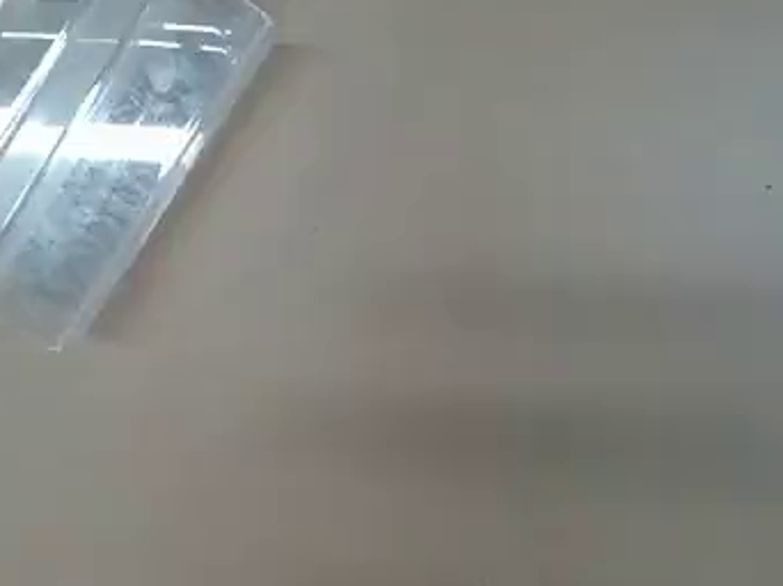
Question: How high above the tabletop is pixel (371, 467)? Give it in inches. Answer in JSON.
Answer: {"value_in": 0}

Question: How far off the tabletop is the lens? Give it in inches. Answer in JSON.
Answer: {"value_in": 23}

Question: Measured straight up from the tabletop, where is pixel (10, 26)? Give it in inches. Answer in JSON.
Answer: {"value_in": 4}

